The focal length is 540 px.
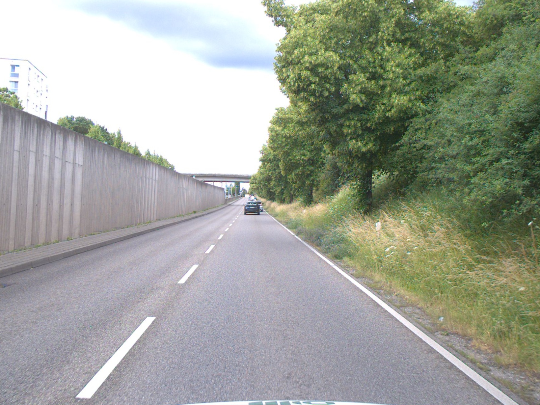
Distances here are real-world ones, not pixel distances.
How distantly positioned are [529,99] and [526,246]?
2655 mm

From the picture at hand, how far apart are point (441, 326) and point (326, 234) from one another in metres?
13.1

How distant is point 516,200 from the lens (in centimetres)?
991

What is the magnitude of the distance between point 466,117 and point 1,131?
10480 millimetres

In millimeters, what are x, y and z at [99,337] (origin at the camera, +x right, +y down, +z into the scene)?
(-1937, 1456, 6155)

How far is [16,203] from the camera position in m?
13.2

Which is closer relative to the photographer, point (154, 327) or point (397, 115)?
point (154, 327)

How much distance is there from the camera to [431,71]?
17508 mm

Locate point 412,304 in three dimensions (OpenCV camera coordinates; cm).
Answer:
(224, 153, 862)

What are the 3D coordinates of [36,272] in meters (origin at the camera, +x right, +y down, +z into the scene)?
(-4.86, 1.39, 11.30)

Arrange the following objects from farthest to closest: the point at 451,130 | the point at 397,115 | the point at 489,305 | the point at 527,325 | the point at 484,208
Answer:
the point at 397,115, the point at 451,130, the point at 484,208, the point at 489,305, the point at 527,325

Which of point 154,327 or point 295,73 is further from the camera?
point 295,73

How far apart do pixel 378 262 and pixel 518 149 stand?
3735mm

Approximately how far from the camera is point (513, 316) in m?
6.66

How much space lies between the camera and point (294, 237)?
24.2m

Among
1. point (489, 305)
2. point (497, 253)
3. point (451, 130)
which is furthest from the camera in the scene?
point (451, 130)

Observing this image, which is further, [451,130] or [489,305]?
[451,130]

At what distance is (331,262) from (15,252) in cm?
791

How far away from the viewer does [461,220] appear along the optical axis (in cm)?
1151

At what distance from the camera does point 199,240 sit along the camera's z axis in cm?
2150

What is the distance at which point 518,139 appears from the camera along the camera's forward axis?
10.3 m

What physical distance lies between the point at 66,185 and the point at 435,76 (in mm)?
12079

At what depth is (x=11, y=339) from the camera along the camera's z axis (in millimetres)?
5939
